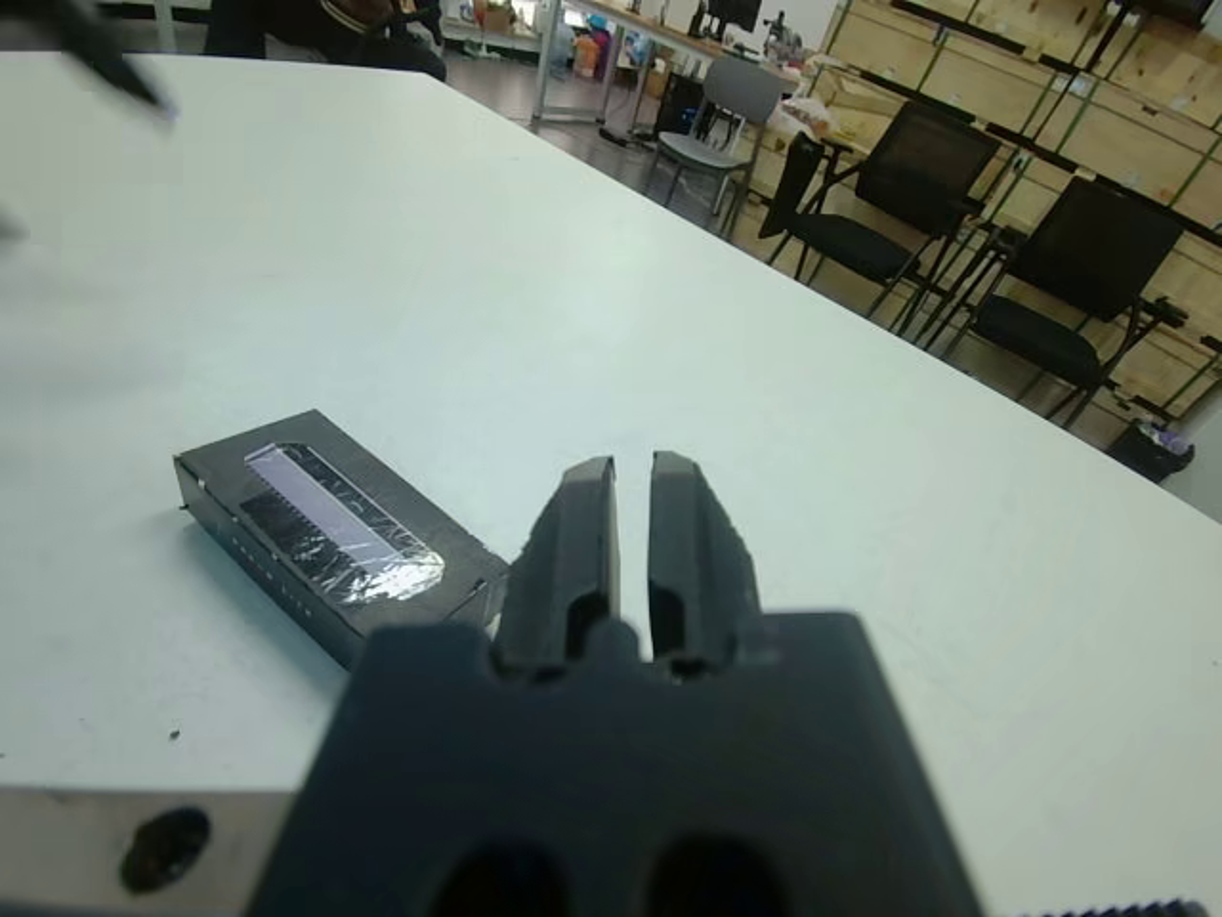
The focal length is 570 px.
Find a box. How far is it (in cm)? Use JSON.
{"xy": [350, 549], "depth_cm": 19.9}
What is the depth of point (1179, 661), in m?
0.34
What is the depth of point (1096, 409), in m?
2.22
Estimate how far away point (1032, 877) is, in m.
0.21
